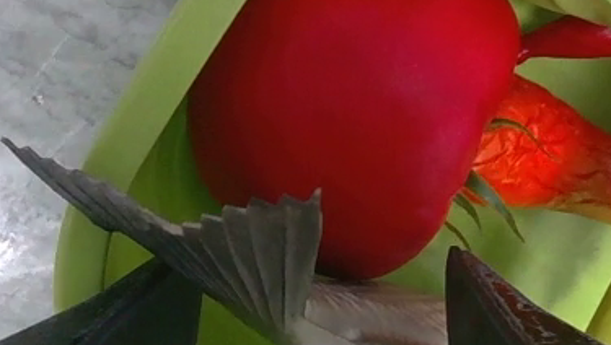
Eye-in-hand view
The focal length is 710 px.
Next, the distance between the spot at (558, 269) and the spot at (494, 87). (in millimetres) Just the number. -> 121
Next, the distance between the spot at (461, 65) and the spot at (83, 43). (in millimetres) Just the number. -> 101
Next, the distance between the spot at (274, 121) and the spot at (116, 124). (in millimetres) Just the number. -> 37
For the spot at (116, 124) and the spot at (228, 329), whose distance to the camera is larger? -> spot at (228, 329)
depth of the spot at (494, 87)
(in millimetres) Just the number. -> 153
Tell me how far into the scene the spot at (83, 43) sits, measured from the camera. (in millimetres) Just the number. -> 190
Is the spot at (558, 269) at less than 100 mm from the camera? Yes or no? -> No
